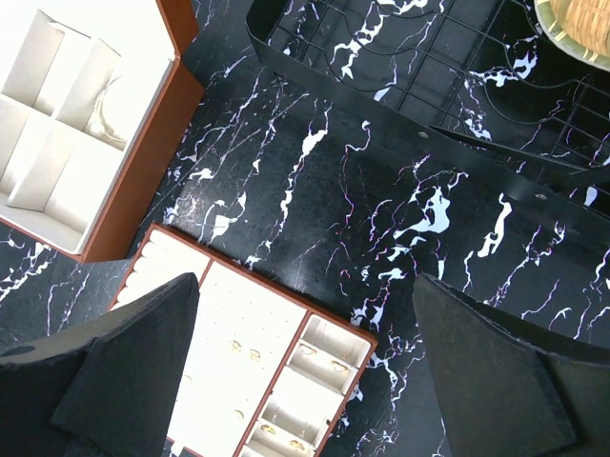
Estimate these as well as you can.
If the image centre were the origin and the x-axis pointed left, would the wooden box at pixel (100, 97)'s x value be negative or positive? Return JSON.
Answer:
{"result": "positive"}
Which side of the black rack at pixel (469, 71) would you tap to send it toward the middle of the picture, right or left? Return JSON.
Answer:
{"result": "right"}
